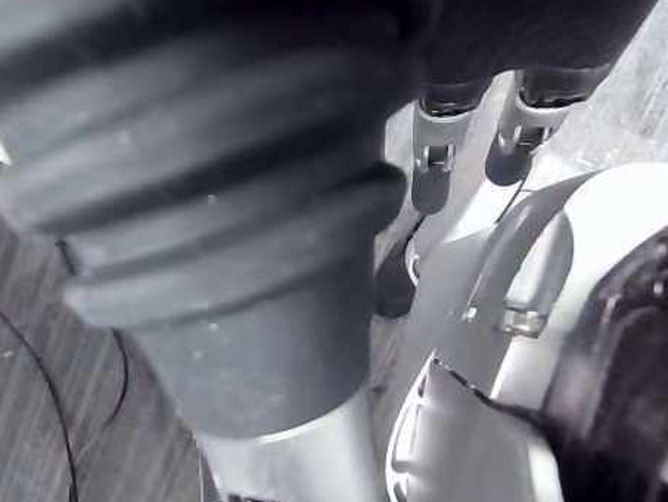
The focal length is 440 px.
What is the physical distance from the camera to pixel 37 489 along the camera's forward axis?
2.347 ft

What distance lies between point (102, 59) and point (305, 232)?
0.099 feet

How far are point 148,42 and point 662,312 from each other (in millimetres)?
118

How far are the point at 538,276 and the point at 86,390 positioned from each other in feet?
2.50

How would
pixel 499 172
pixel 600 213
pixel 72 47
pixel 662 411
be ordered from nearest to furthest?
1. pixel 72 47
2. pixel 662 411
3. pixel 600 213
4. pixel 499 172

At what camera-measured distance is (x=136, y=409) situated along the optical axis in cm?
68.7

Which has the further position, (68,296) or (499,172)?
(499,172)

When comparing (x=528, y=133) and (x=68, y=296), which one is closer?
(x=68, y=296)

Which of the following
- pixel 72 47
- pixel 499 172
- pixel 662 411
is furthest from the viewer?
pixel 499 172

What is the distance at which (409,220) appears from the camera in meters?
0.63

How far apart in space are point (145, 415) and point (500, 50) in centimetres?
74.0

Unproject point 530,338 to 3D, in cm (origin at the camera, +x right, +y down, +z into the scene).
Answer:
(6.2, 2.8, 14.6)

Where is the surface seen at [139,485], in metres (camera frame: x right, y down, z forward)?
(-0.325, 0.392, 0.689)

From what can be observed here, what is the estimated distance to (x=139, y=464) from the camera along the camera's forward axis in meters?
0.69

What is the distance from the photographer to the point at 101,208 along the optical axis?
5.4 cm

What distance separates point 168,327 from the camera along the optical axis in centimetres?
5.8

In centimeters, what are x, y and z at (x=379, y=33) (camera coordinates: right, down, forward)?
(0.6, -2.7, 5.9)

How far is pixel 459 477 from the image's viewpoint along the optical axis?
131 mm

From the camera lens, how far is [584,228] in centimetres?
14.8

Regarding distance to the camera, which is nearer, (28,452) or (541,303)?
(541,303)

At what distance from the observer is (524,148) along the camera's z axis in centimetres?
21.1

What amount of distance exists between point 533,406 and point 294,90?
0.12m

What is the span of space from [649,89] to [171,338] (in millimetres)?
707
